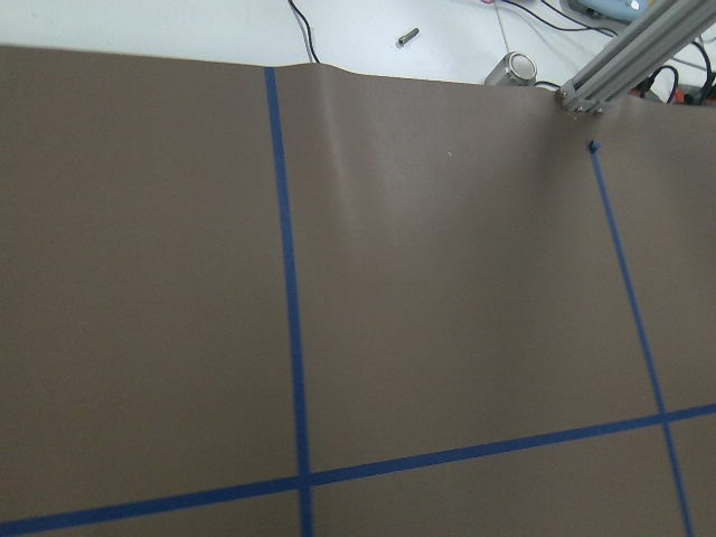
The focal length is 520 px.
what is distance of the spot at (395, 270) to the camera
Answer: 20.0 in
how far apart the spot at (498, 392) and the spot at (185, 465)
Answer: 11.5 in
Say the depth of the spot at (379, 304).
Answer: 19.3 in
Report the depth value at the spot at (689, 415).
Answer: 22.7 in
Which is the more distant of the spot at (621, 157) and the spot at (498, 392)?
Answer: the spot at (621, 157)
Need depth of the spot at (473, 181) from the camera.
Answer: 22.5 in
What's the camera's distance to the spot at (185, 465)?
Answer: 15.6 in
